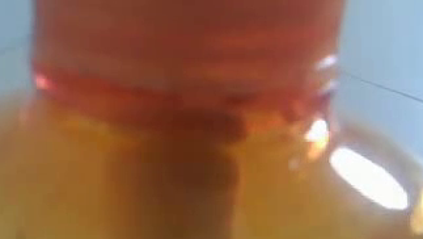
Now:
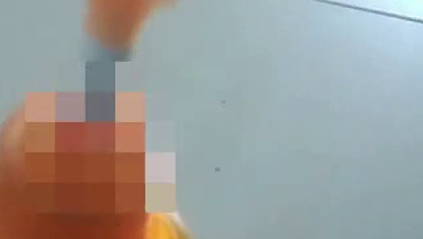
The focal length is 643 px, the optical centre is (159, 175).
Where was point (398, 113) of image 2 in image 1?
out of view
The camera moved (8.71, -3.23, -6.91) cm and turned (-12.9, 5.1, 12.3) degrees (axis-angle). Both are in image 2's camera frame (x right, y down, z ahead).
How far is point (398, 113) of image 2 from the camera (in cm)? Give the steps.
Same point in image 1: out of view, so can't triangulate
Depth ≈ 42.5 cm
